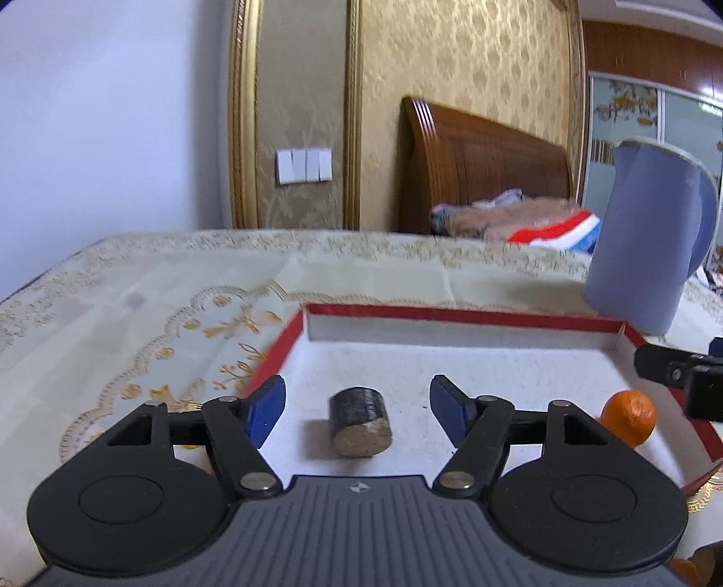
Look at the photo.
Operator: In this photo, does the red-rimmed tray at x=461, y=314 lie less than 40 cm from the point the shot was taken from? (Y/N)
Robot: Y.
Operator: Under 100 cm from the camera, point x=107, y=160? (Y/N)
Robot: Y.
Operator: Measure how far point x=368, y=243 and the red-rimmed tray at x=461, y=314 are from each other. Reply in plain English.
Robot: My estimate is 28.4 cm.
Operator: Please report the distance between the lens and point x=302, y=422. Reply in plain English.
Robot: Depth: 20.3 cm.
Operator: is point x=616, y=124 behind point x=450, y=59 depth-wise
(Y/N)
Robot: Y.
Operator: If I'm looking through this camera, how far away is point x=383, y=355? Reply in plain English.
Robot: About 26.8 cm.
